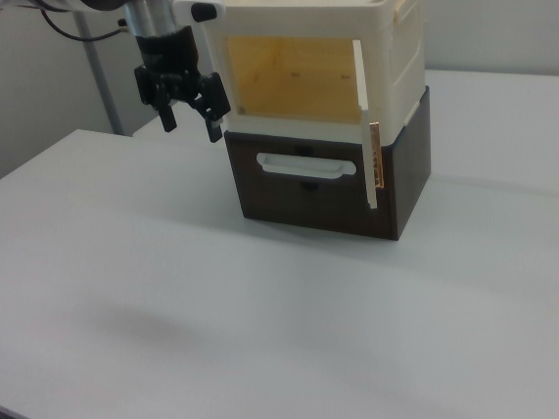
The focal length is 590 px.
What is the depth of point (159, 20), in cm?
75.6
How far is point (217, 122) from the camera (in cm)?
85.8
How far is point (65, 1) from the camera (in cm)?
67.4
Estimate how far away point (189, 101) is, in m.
0.834
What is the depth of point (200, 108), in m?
0.838
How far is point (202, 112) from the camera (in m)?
0.841
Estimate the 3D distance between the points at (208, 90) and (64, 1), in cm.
20.8
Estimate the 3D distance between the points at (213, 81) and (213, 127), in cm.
7.2
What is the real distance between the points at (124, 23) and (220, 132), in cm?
19.6
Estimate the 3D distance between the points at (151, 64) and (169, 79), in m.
0.044
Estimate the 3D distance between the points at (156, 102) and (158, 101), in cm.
1.3
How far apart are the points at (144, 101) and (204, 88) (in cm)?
13.7
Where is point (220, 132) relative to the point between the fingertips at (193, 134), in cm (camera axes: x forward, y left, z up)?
-3.2, -4.7, 0.0
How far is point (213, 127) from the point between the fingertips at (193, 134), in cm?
5.9
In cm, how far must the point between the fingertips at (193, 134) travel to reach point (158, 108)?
6.4
